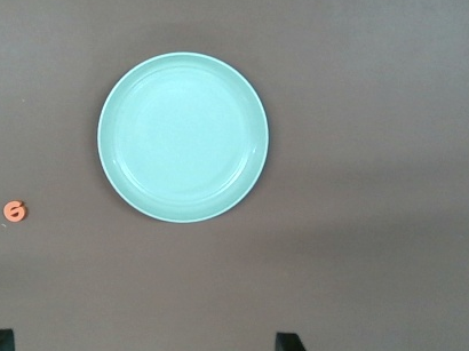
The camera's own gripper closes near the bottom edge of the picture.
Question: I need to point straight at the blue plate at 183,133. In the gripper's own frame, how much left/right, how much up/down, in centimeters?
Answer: 2.1 to the right, then 7.4 up

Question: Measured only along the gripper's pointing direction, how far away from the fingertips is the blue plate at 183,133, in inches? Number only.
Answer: 15.0

